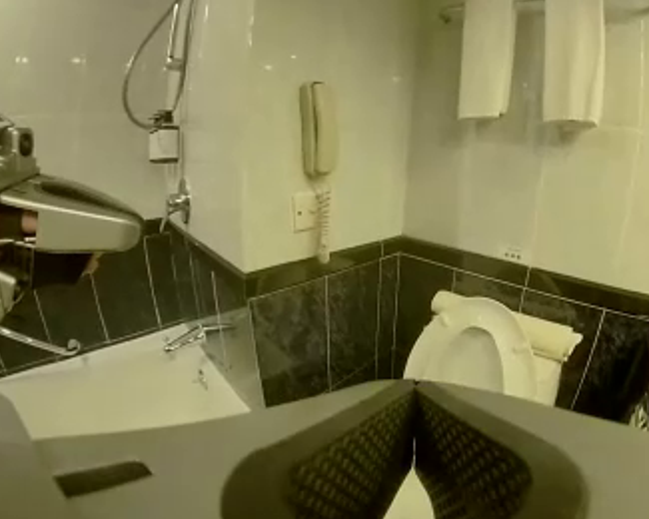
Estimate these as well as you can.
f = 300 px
est. distance the seat @ (472,344) to the point at (386,276)	17 inches
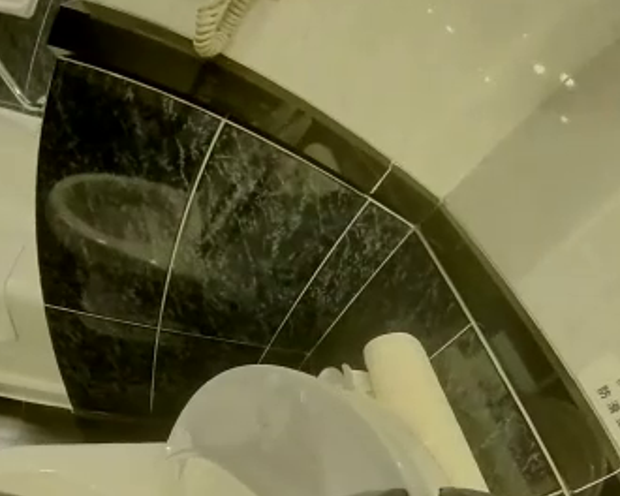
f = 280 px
est. distance the cream cistern @ (416,395) to the point at (192,149)	16 inches
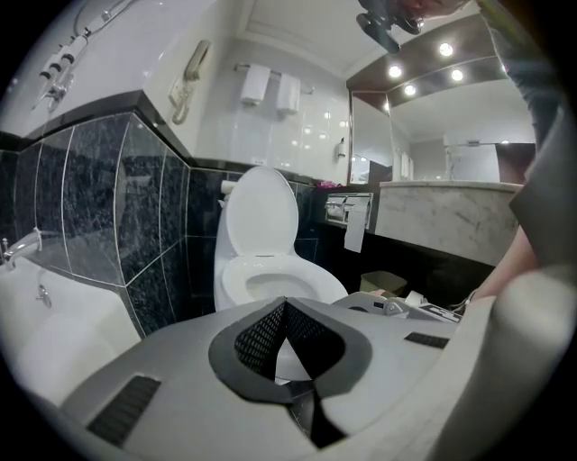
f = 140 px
est. distance the hanging paper roll @ (352,225) to the point at (256,186)	20 inches
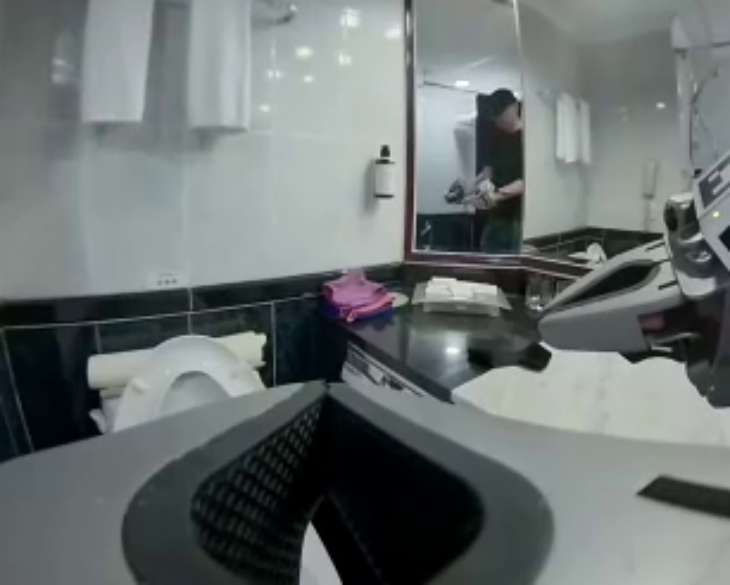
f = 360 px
est. distance the point at (612,174) to the toilet @ (181,372)	57 inches
